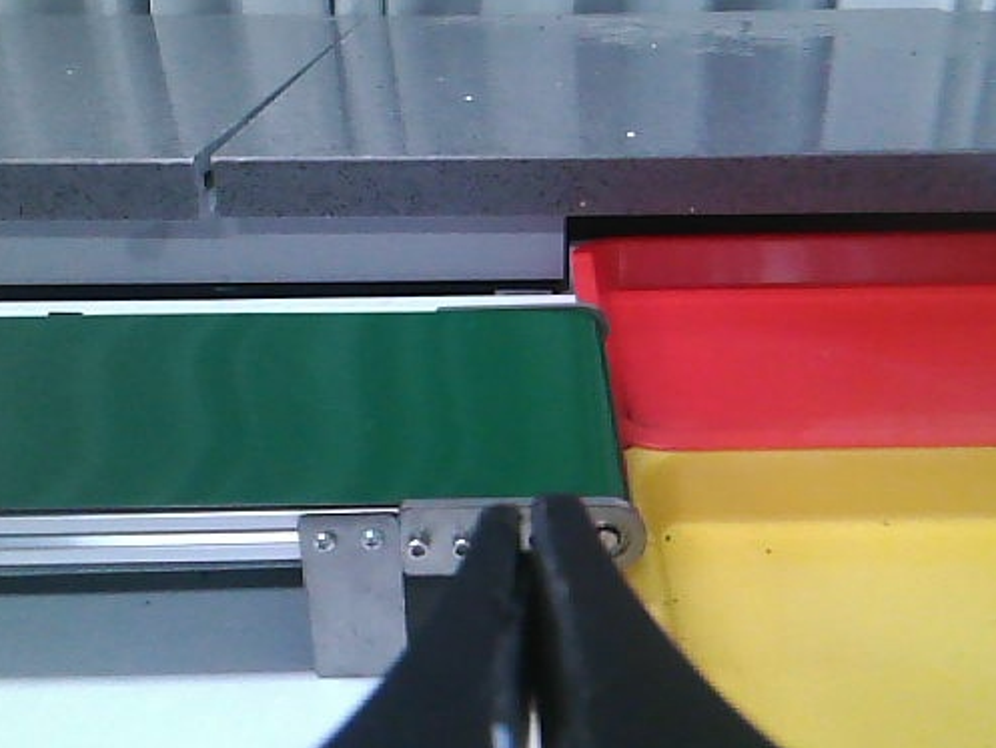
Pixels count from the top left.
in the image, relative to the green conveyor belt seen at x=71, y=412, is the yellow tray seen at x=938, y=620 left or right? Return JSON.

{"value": "right"}

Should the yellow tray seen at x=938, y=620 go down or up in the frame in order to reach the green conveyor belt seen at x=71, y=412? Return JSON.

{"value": "up"}

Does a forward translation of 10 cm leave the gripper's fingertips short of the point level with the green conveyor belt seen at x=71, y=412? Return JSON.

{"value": true}

